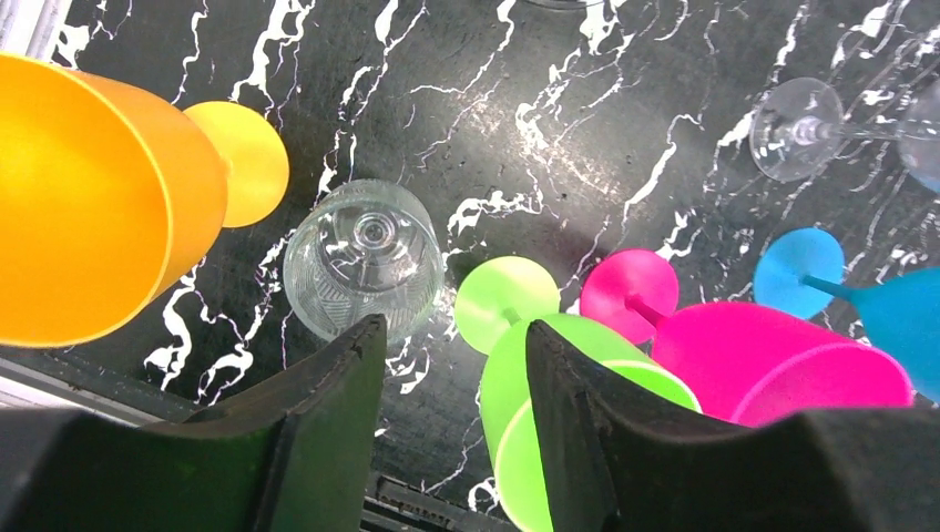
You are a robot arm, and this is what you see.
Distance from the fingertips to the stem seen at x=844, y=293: 30.6 cm.
